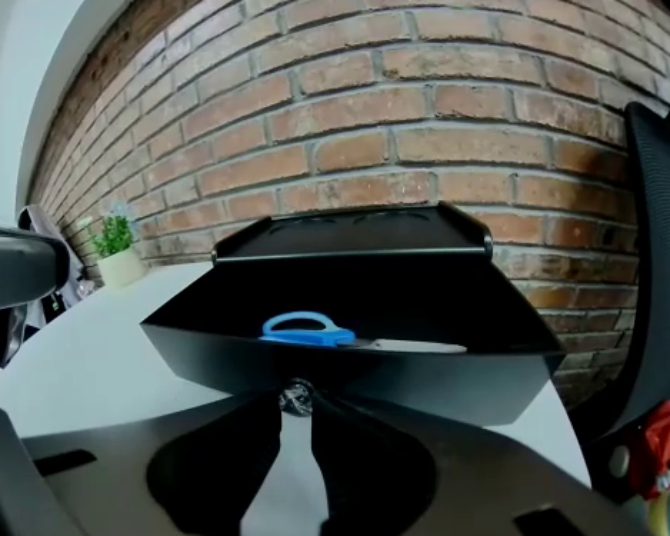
**Question:** Pick the farther one: pixel (289, 235) or pixel (230, 199).
**Answer:** pixel (230, 199)

**Question:** From the camera's point of view, which is nearer: pixel (177, 353) or pixel (153, 288)?
**Answer:** pixel (177, 353)

**Question:** Depth estimate for pixel (103, 212), please.
**Answer:** 18.8 inches

**Question:** How long would a straight line from pixel (153, 288) to pixel (149, 225) be?
**Answer:** 9.7 inches

**Question:** Give me the range from the camera to pixel (262, 260).
**Answer:** 7.2 inches

**Question:** What's the depth to pixel (149, 225)?
**Answer:** 17.9 inches

